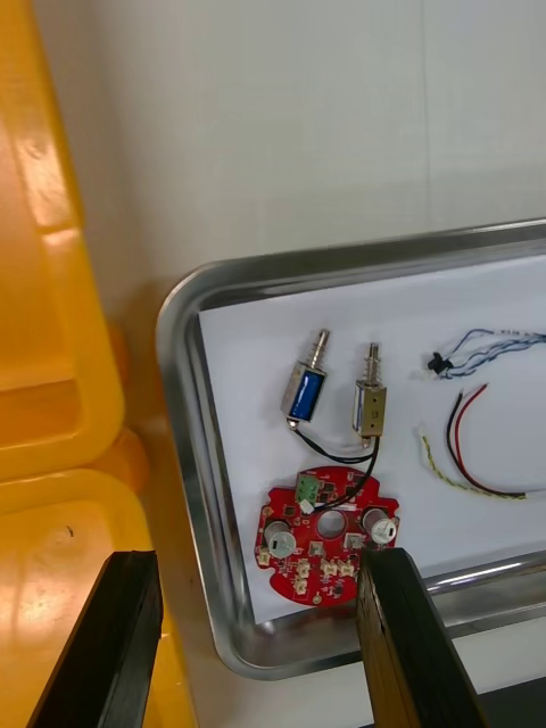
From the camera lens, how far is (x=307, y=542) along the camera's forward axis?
27.4cm

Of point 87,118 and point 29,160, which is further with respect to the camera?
point 87,118

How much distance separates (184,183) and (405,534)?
0.26 metres

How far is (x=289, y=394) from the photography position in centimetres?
25.1

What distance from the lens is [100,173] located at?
0.718 ft

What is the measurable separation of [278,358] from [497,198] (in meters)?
0.15

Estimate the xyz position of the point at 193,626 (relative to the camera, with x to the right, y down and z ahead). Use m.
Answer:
(-0.045, 0.180, 0.291)

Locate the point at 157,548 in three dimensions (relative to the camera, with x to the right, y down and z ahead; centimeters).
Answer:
(-6.4, 12.0, 27.4)

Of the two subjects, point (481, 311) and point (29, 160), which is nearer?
point (29, 160)

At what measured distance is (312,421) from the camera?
26.5cm

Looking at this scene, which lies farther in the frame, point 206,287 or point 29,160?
point 206,287

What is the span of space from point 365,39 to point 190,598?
0.34 meters

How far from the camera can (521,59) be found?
0.23 m

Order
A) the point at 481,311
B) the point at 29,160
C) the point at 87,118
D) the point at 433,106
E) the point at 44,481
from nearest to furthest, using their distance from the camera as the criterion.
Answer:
the point at 29,160, the point at 44,481, the point at 87,118, the point at 433,106, the point at 481,311

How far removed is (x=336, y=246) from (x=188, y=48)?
11.8cm

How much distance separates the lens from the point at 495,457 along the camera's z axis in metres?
0.29

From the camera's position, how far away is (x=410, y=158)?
9.40 inches

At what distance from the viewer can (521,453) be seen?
0.29 m

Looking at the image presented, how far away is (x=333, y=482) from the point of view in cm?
27.4

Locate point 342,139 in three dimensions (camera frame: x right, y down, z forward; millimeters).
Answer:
(42, -111, 231)

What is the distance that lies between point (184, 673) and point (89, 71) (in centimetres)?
29.8

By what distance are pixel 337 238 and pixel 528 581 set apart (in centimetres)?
26.8

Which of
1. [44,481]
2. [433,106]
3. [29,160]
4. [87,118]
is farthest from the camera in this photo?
[433,106]
